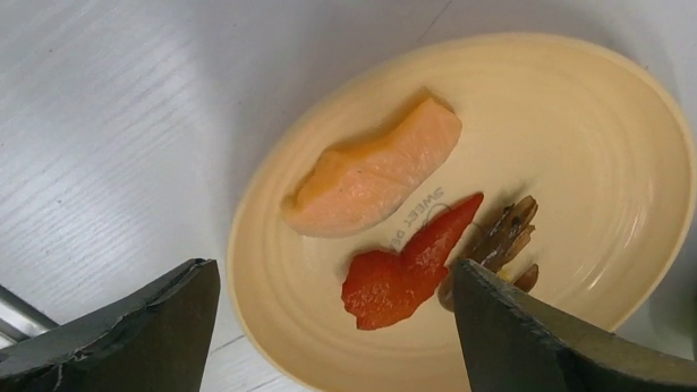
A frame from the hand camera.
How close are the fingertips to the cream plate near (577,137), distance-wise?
Around 12.7 cm
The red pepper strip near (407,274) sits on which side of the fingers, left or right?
Right
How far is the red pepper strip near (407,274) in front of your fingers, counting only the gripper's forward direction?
Around 4.4 cm
